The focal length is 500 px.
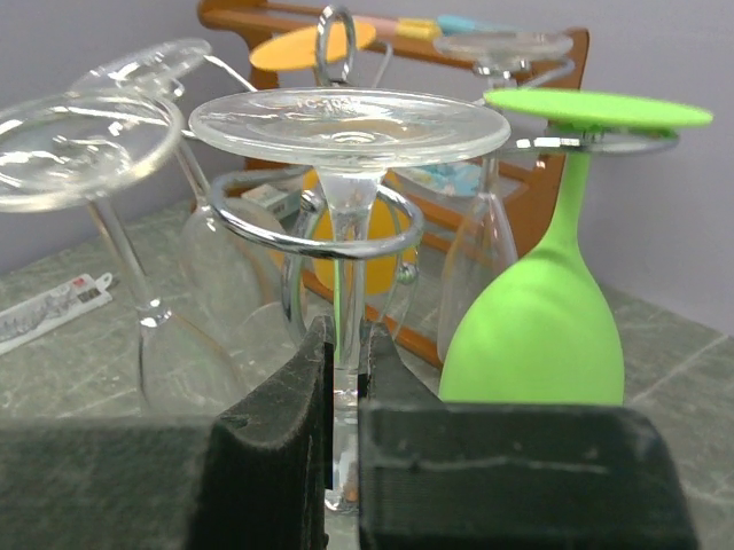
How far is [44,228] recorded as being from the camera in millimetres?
733

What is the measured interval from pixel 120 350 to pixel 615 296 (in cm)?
59.3

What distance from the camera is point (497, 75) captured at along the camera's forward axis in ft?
0.828

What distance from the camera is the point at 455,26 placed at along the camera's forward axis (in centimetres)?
47.6

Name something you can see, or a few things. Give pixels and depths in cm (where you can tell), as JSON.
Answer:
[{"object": "wine glass", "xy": [344, 124]}, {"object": "white packet", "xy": [24, 321], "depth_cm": 61.4}]

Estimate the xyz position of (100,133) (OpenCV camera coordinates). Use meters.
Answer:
(-0.086, -0.046, 0.161)

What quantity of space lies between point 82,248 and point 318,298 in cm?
39.1

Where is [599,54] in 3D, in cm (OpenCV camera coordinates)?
(24.6, -23.4, 51.8)

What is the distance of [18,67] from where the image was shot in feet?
2.109

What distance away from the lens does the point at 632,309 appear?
23.22 inches

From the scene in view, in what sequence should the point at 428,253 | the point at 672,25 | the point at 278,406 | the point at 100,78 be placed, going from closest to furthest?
the point at 278,406
the point at 100,78
the point at 672,25
the point at 428,253

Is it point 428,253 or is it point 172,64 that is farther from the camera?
point 428,253

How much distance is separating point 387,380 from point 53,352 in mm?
605

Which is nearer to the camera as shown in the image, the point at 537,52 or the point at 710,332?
the point at 537,52

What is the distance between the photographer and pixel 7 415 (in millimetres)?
503

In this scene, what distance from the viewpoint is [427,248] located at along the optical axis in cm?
70.8

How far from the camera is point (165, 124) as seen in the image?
0.162 meters

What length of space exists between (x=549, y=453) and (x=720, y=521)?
48.0 centimetres
